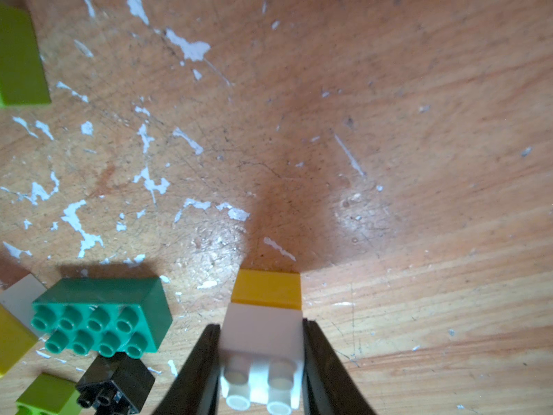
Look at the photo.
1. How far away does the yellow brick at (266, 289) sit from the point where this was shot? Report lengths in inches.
4.2 inches or so.
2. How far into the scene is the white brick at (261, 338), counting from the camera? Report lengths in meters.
0.085 meters from the camera.
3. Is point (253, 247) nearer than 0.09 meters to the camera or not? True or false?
False
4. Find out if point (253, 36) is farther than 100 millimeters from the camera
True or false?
False
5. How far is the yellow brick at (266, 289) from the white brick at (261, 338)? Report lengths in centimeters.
About 2.4 centimeters apart.
